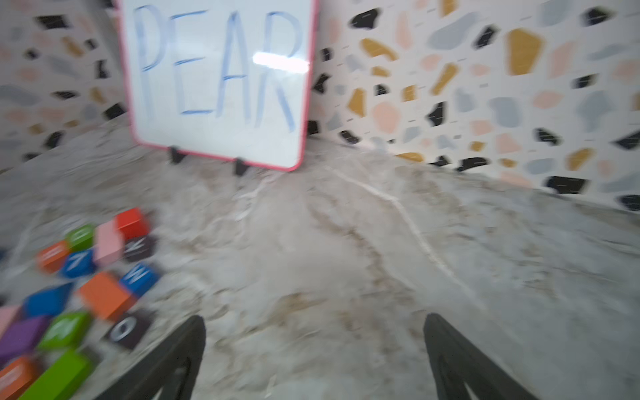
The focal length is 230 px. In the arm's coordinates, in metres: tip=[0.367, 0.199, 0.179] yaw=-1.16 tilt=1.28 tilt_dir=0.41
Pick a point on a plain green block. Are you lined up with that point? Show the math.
Plain green block: at (78, 239)
Where the gripper would land if lowered straight down: (317, 397)
Offset right in the image ≈ -0.323 m
Offset up in the image ≈ 0.149 m
Image right, in the arm's axes = (cos(yaw), sin(yaw)) = (cos(-1.16), sin(-1.16)) = (0.399, -0.917)
Image up, in the arm's axes = (-sin(yaw), cos(yaw)) = (0.917, 0.399)
Move = offset right × image right + offset up × image up = -0.323 × (0.399, -0.917) + 0.149 × (0.917, 0.399) = (0.008, 0.356) m
Target = tip + move = (0.367, 0.199) + (0.008, 0.356) = (0.375, 0.555) m
Distance to move = √(0.008² + 0.356²) = 0.356 m
Lined up (within 0.02 m)? 0.356 ≥ 0.02, so no
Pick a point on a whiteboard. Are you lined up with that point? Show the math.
Whiteboard: at (218, 59)
Where the gripper would land if lowered straight down: (317, 397)
Offset right in the image ≈ -0.162 m
Offset up in the image ≈ 0.384 m
Image right, in the arm's axes = (cos(yaw), sin(yaw)) = (cos(-1.16), sin(-1.16)) = (0.399, -0.917)
Image up, in the arm's axes = (-sin(yaw), cos(yaw)) = (0.917, 0.399)
Move = offset right × image right + offset up × image up = -0.162 × (0.399, -0.917) + 0.384 × (0.917, 0.399) = (0.287, 0.302) m
Target = tip + move = (0.367, 0.199) + (0.287, 0.302) = (0.654, 0.501) m
Distance to move = √(0.287² + 0.302²) = 0.417 m
Lined up (within 0.02 m)? 0.417 ≥ 0.02, so no
